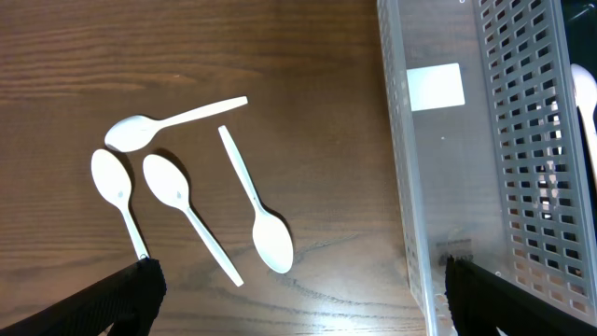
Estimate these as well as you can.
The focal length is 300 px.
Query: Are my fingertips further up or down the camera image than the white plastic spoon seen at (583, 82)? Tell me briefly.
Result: In the camera image, the fingertips appear further down.
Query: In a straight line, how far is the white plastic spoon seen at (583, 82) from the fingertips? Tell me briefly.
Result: 37.7 cm in a straight line.
